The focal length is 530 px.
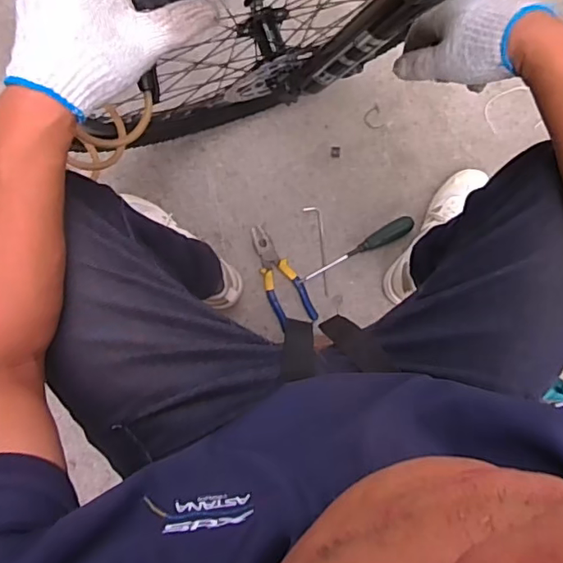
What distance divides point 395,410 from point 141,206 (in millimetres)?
602

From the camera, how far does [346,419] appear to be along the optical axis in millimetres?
431

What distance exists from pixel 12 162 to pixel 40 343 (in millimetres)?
145

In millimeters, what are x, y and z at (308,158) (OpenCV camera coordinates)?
(48, -221, 955)

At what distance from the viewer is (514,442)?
12.16 inches

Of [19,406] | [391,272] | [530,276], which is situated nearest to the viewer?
[19,406]

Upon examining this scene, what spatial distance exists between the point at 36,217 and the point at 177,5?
184 mm

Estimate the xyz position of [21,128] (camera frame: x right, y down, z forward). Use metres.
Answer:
(-0.182, -0.107, 0.372)

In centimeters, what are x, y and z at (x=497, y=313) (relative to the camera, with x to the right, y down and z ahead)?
(20.6, 3.1, 50.4)

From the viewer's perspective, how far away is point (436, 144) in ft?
3.179

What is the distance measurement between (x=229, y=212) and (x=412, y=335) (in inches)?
19.96

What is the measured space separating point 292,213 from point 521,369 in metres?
0.536

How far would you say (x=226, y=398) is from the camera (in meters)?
0.512

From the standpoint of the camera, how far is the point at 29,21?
36.8 centimetres

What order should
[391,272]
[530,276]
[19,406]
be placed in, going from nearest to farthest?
[19,406] < [530,276] < [391,272]

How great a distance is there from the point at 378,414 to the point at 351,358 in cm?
13.3

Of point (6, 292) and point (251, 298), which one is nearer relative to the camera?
point (6, 292)

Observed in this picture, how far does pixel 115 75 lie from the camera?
1.256 ft

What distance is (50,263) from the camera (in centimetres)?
40.7

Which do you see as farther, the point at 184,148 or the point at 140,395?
the point at 184,148

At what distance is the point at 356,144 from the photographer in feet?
3.140

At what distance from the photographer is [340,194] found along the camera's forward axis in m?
0.964
